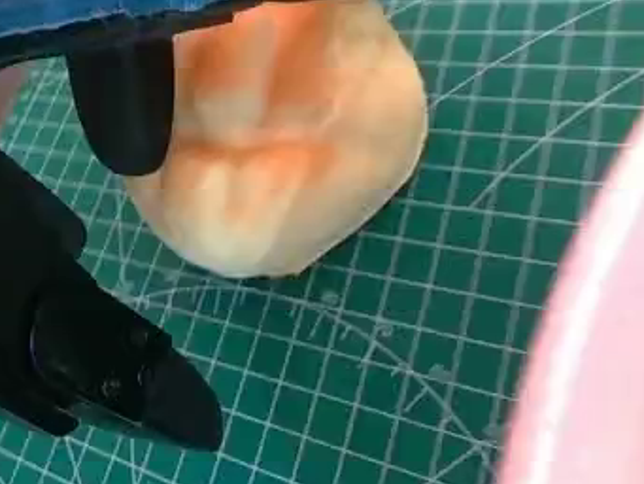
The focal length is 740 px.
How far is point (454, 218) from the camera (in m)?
0.173
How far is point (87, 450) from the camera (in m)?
0.190
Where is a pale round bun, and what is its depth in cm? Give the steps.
Pixel: (284, 138)
Edges: (142, 213), (408, 51)
Span in the image = √((408 - 142)² + (213 - 51)²) = 311 px
Actual span ≈ 6.8 cm
Distance = focal length · actual span / span in the image = 740 · 6.8 / 311 = 16.2 cm
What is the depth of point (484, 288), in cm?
16.2
